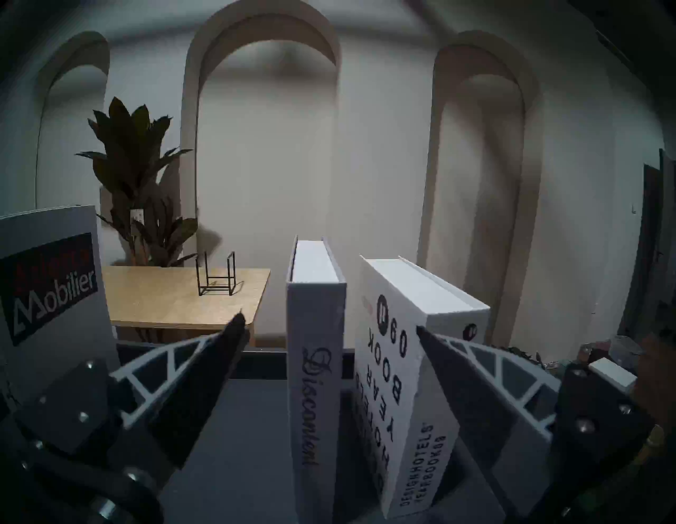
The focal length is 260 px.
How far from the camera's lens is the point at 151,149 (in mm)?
1095

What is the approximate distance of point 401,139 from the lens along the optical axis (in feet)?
4.28

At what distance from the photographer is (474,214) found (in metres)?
1.63

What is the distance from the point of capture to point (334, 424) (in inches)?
5.73

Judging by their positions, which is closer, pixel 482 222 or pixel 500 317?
pixel 482 222

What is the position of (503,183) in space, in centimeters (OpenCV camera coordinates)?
(113.1, -52.2, 160.4)

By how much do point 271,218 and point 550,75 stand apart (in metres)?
2.03

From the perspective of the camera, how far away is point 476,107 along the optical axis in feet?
4.86

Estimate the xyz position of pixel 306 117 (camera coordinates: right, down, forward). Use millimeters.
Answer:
(-157, -819, 1404)

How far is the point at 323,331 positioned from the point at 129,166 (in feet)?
4.44

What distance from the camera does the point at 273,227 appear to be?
60.17 inches

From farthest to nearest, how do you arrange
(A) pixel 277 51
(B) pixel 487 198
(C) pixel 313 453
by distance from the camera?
(B) pixel 487 198, (A) pixel 277 51, (C) pixel 313 453

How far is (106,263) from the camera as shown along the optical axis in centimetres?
128.7

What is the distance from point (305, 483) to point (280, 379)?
0.851 ft

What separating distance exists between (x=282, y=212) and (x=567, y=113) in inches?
77.74

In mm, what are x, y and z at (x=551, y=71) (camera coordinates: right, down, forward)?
(1415, -1237, 1274)

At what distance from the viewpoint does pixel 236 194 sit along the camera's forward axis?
4.814ft

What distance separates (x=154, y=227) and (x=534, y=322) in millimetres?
2430

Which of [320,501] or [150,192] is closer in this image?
[320,501]

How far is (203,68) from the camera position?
1284mm

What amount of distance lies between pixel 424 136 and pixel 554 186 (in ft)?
3.15

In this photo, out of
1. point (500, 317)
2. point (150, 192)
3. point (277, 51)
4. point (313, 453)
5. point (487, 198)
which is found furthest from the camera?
point (500, 317)
